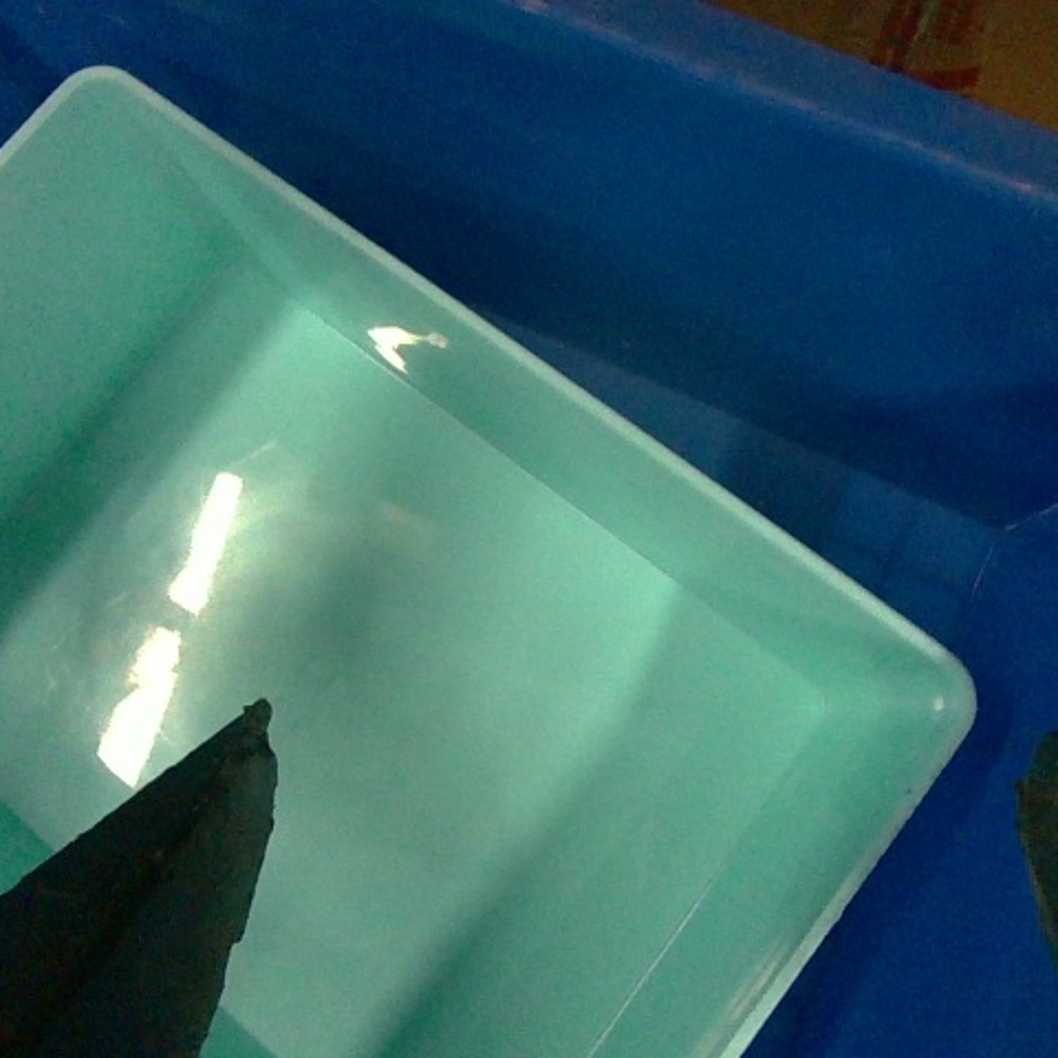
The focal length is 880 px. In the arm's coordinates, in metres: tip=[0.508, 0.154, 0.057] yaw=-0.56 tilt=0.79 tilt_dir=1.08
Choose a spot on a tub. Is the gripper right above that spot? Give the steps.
Tub: at (397, 664)
Spot straight below the gripper: (630, 769)
Offset right in the image ≈ -0.083 m
Offset up in the image ≈ 0.036 m
Image right, in the arm's axes = (cos(yaw), sin(yaw)) = (cos(-0.56), sin(-0.56)) = (0.847, -0.531)
Image up, in the arm's axes = (-sin(yaw), cos(yaw)) = (0.531, 0.847)
Move = offset right * image right + offset up * image up = -0.083 * (0.847, -0.531) + 0.036 * (0.531, 0.847) = (-0.051, 0.075) m
Goal = tip + move = (0.508, 0.154) + (-0.051, 0.075) = (0.457, 0.229) m
Distance to move = sqrt((-0.051)^2 + 0.075^2) = 0.091 m
Lined up (within 0.02 m)? 0.091 >= 0.02, so no
